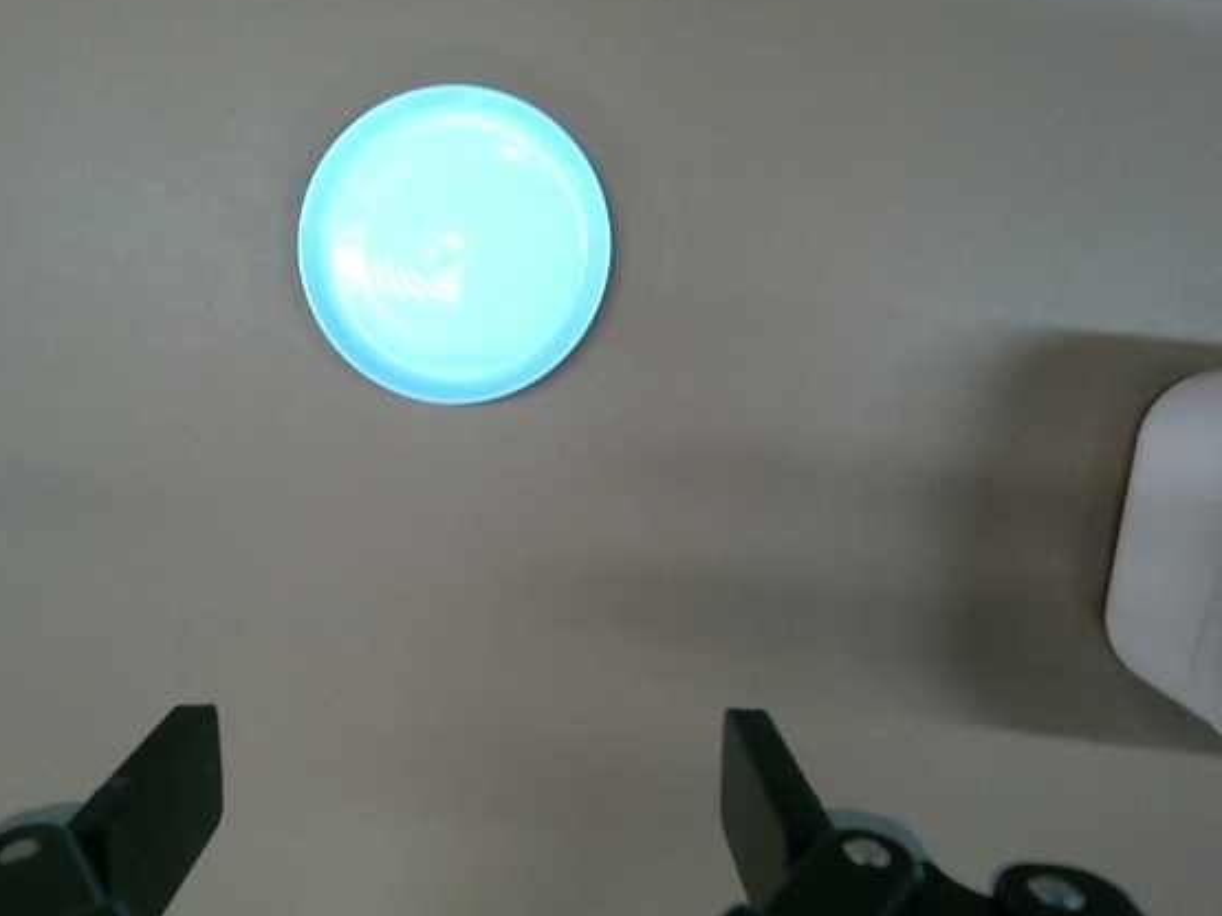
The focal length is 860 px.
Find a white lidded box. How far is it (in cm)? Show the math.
Location: (1174, 560)
Edges: (1162, 397), (1162, 692)
Span in pixels = 692 − 397 = 295 px
Physical span ≈ 17.1 cm
Depth = focal length × physical span / span in pixels = 860 × 17.1 / 295 = 49.9 cm
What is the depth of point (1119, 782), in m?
0.55
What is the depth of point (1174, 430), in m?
0.48
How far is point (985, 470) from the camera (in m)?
0.53
